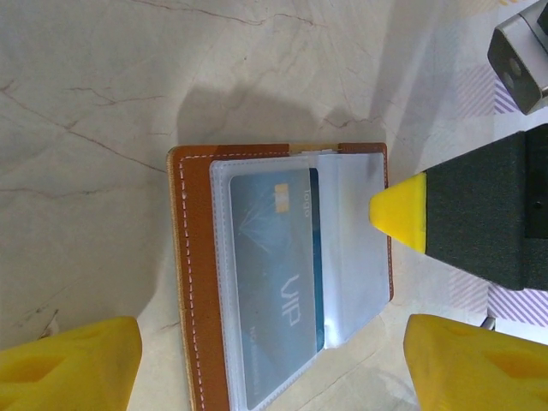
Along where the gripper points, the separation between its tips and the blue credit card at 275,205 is 47 mm.
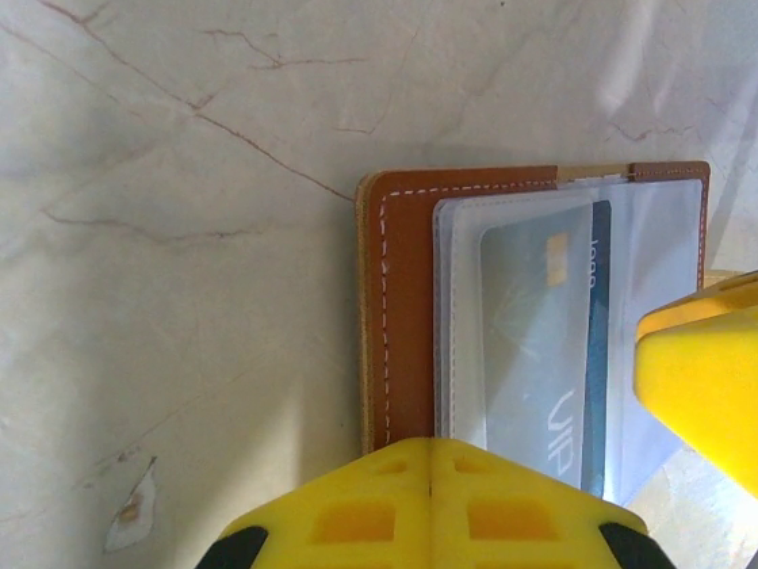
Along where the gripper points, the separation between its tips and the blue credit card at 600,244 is 50 mm.
